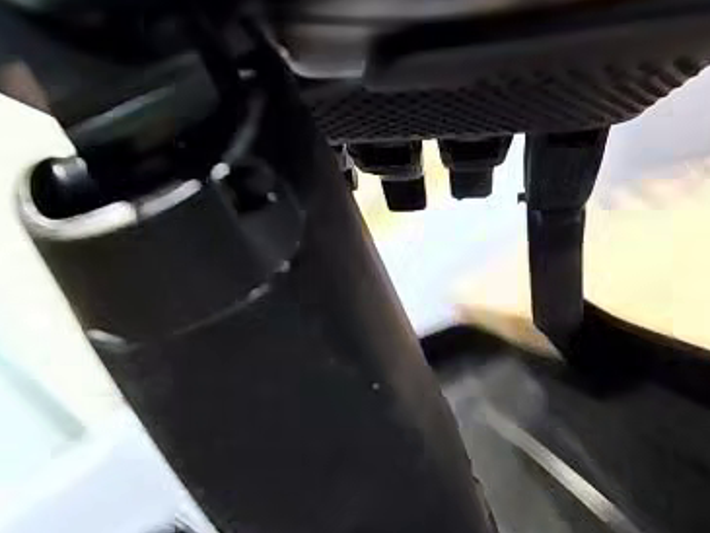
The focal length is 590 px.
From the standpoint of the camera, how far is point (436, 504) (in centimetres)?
7.1

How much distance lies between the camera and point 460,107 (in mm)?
73

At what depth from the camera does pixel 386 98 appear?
0.07 metres

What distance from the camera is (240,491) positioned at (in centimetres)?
6.6

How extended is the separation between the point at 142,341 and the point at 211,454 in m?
0.01

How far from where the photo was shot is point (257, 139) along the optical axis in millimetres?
57

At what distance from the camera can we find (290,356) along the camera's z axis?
61 millimetres

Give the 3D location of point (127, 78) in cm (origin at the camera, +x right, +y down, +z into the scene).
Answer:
(-2.0, -1.6, 5.7)

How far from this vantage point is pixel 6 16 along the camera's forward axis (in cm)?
5.8

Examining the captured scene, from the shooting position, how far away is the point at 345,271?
0.204 feet

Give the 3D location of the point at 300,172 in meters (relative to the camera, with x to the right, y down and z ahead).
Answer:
(-0.005, -0.009, 0.060)

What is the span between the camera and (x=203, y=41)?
57 mm

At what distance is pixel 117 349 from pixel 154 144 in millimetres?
20

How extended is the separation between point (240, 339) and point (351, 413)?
0.01 metres

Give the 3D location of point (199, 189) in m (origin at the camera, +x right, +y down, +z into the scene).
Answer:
(-0.013, -0.007, 0.055)
